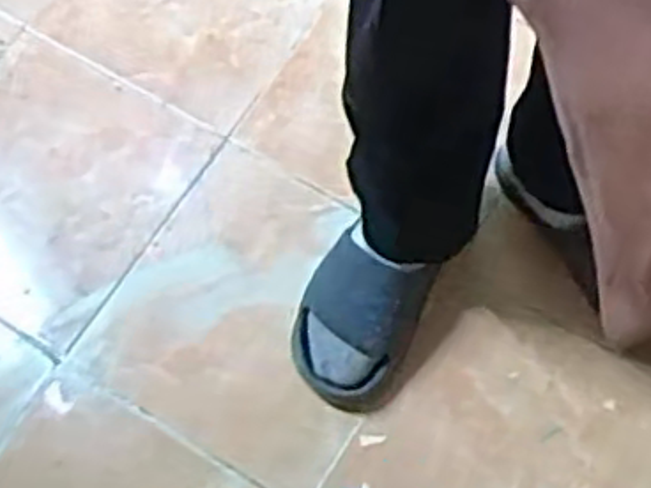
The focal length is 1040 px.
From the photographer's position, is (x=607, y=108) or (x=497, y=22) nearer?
(x=607, y=108)

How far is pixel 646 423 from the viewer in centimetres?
100.1

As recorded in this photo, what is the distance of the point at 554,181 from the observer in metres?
1.00

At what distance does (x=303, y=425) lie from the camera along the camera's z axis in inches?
40.55

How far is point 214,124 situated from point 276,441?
360mm

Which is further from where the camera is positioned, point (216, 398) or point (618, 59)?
point (216, 398)

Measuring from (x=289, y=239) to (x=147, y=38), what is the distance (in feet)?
1.02

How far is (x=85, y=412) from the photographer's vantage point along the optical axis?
105.1 centimetres

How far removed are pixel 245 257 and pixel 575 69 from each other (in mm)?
872

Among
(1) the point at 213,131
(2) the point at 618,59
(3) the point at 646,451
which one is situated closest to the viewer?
(2) the point at 618,59

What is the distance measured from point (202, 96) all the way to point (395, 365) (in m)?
0.38

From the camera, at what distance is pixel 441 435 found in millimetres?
1021

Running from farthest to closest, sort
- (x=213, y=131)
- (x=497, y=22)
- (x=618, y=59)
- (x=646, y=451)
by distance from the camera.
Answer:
(x=213, y=131) → (x=646, y=451) → (x=497, y=22) → (x=618, y=59)

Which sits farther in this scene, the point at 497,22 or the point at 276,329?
the point at 276,329

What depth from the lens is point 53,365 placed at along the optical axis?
3.522 feet

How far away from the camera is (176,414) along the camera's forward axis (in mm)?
1039

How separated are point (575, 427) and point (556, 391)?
0.128ft

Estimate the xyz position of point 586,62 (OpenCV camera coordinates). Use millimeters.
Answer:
(59, -41, 231)

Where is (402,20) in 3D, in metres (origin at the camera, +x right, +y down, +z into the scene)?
(0.050, -0.145, 0.667)

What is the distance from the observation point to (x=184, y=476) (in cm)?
101.6

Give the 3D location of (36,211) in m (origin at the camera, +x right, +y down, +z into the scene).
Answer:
(-0.309, -0.035, 1.126)

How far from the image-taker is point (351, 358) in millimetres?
1013

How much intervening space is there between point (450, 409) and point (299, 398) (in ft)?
0.49
